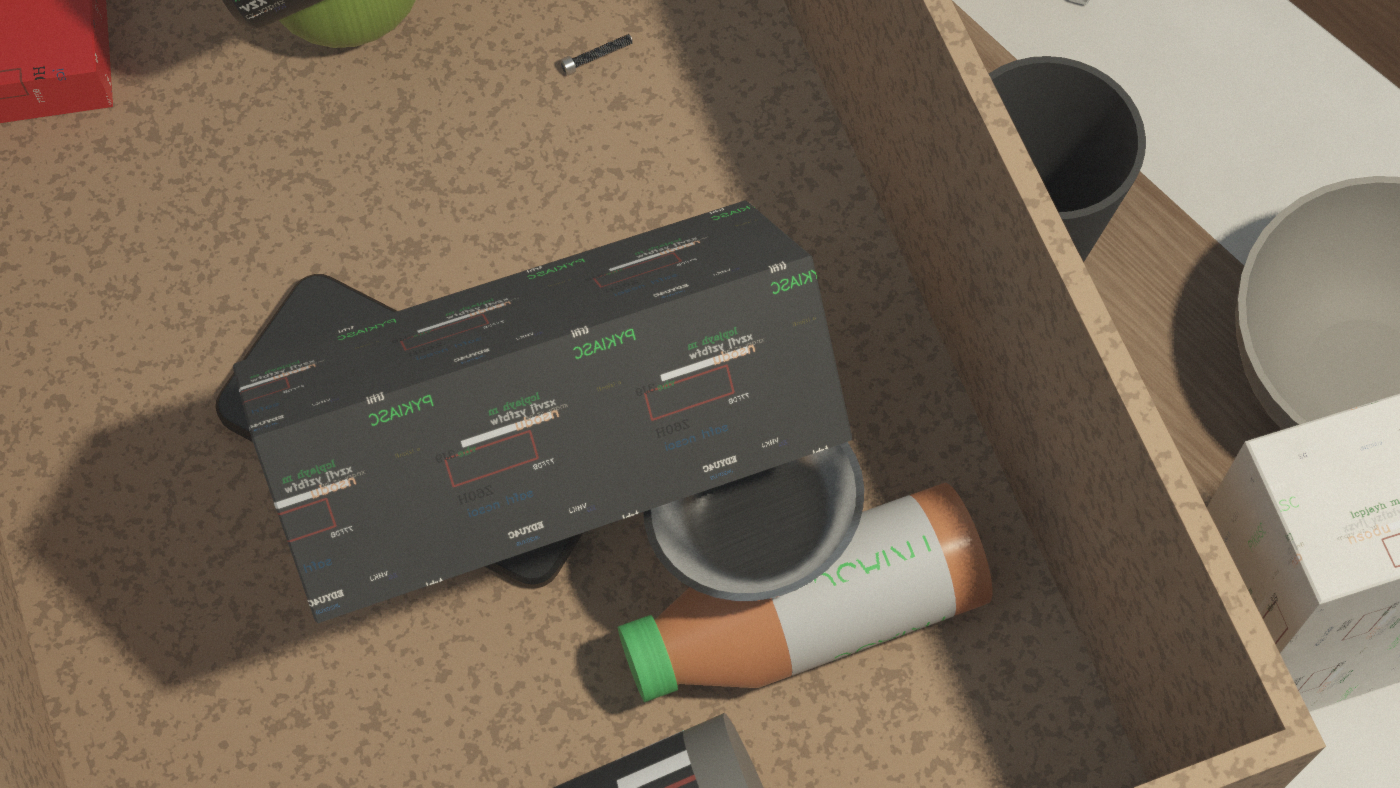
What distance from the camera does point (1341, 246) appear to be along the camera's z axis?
89.1 centimetres

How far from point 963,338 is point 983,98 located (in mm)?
140

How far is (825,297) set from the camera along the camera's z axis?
0.906 meters

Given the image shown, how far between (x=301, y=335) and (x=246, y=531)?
84 mm

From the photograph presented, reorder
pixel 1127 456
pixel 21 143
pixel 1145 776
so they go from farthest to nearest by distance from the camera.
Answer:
pixel 21 143 → pixel 1145 776 → pixel 1127 456

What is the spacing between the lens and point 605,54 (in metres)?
0.950

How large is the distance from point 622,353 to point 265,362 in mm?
131

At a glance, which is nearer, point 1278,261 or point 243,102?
point 1278,261

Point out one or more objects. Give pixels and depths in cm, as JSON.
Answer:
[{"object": "bowl", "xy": [762, 527], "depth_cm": 81.2}, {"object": "bolt", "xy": [594, 54], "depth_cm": 94.7}]

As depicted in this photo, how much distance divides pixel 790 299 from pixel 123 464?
0.985 feet

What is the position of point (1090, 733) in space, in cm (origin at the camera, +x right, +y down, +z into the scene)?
(14.8, 12.9, 83.0)

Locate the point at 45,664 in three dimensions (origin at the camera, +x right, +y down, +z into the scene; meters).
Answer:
(-0.253, 0.105, 0.844)

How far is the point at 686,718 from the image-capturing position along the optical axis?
834mm

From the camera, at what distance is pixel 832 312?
90.3 centimetres

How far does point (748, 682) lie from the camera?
31.92 inches

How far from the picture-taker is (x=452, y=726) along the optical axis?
0.833m

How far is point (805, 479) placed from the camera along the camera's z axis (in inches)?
32.21
